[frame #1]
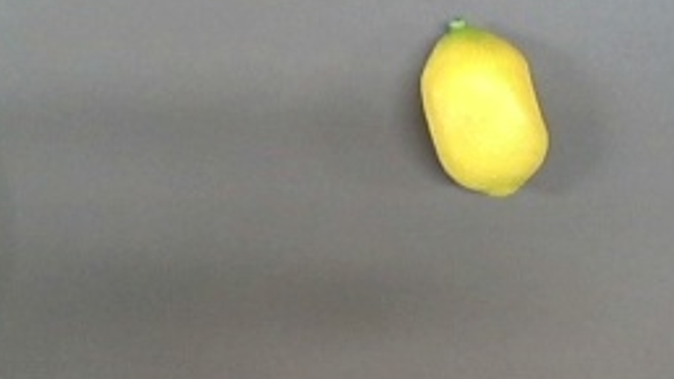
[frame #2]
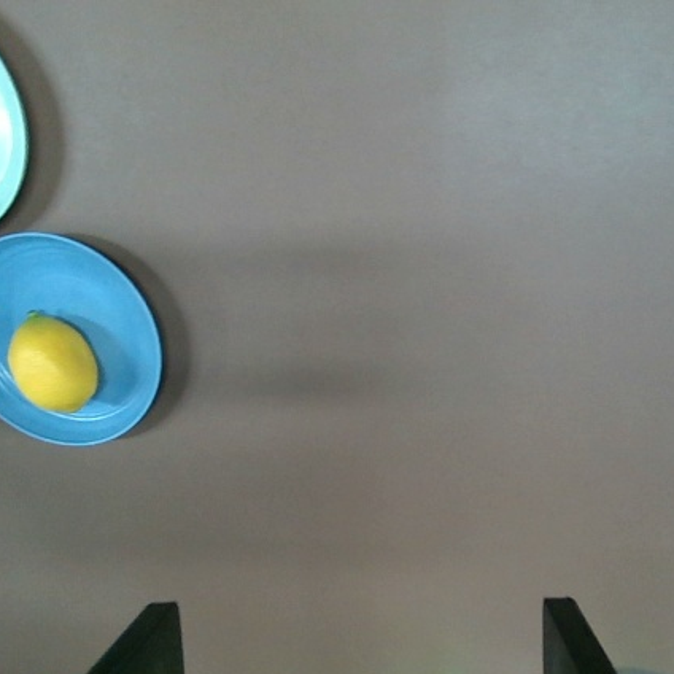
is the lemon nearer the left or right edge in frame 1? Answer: Right.
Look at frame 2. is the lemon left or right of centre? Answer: Left.
